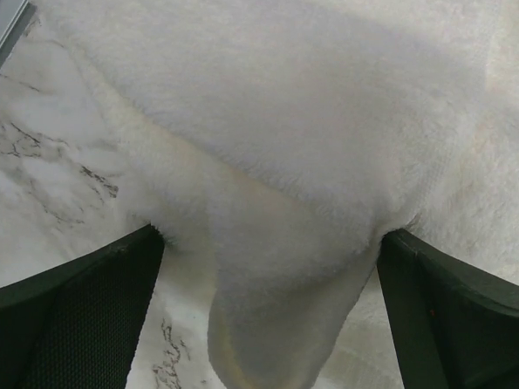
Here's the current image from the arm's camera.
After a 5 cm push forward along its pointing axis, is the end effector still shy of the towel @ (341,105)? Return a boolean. False
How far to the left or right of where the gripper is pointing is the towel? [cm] 2.8 cm to the right to line up with the towel.
